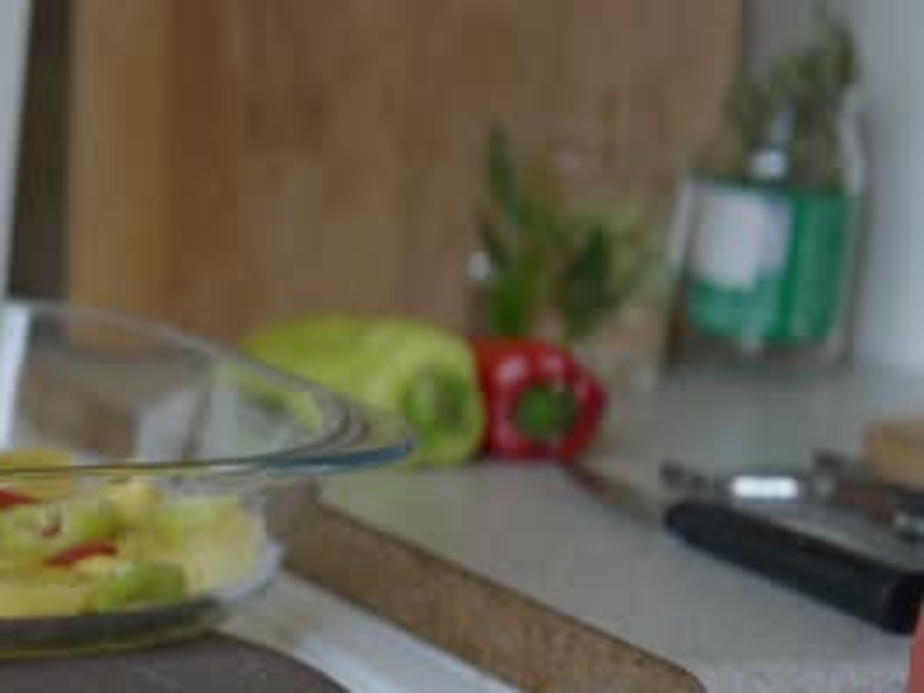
farther from viewpoint the sliced potato at (5,593) vs the red bell pepper at (537,400)	the red bell pepper
est. distance the sliced potato at (5,593) to the red bell pepper at (537,400)	30.0 cm
